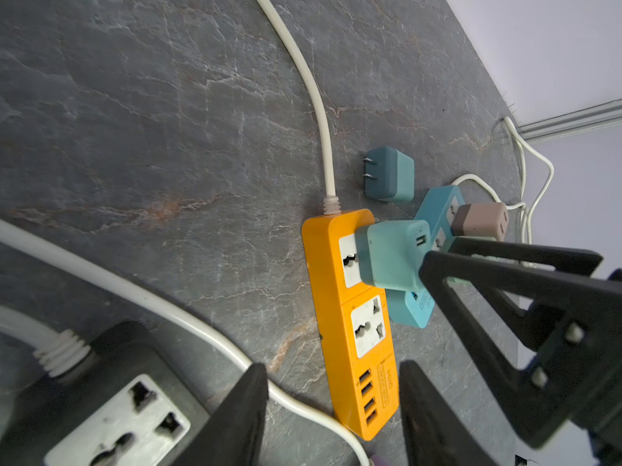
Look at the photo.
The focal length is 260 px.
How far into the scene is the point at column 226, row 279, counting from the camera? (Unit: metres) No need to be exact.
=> 0.16
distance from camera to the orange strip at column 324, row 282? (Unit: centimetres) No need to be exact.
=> 19
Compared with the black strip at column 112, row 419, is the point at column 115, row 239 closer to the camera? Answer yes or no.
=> no
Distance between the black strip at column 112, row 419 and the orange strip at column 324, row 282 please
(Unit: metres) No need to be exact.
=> 0.12
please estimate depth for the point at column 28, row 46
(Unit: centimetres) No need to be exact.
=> 12
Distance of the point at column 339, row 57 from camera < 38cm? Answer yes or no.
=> yes
